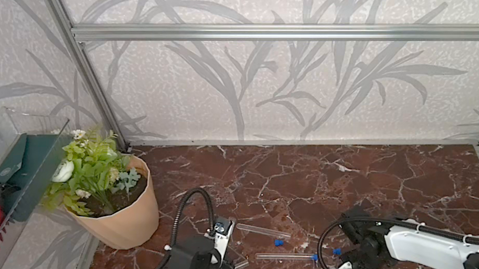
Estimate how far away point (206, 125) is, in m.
1.22
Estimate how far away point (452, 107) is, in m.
1.17
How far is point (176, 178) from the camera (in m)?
1.15
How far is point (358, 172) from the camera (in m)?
1.16
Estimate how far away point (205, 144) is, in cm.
123.8
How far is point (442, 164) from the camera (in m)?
1.18
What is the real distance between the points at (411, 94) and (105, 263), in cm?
96.9
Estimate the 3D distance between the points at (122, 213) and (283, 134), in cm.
57.8
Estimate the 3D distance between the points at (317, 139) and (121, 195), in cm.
62.1
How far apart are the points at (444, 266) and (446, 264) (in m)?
0.008
